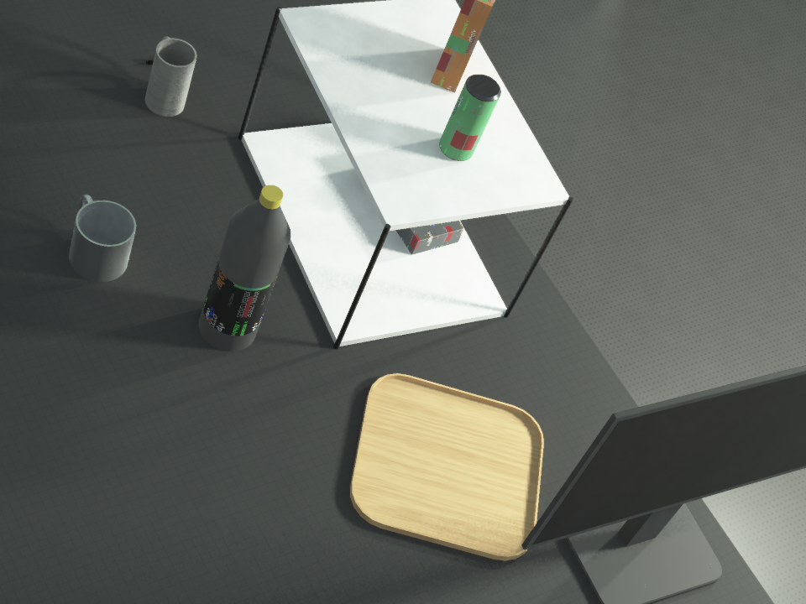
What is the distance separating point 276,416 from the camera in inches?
90.47

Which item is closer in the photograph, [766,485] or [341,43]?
[341,43]

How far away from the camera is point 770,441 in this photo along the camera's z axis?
85.63 inches

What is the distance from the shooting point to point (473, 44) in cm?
232.0

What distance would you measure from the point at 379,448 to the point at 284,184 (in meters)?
0.51

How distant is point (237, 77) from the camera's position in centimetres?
270.3

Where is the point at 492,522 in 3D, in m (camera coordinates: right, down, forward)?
(0.130, 0.320, 2.289)

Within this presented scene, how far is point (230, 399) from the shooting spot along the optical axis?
229.3cm

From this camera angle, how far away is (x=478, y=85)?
2216 mm

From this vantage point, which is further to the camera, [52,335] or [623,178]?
[623,178]

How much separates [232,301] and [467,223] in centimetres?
54.2

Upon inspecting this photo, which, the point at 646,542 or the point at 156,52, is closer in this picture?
the point at 646,542

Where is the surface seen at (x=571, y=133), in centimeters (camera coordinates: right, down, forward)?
(43.3, -43.3, 405.1)

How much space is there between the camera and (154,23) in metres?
2.73

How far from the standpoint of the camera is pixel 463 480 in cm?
231.9

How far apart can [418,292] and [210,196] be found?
1.204 ft

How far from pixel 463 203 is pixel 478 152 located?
0.11 metres

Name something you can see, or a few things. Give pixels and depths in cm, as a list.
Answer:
- can (469, 117): 223.4 cm
- tray (447, 466): 232.6 cm
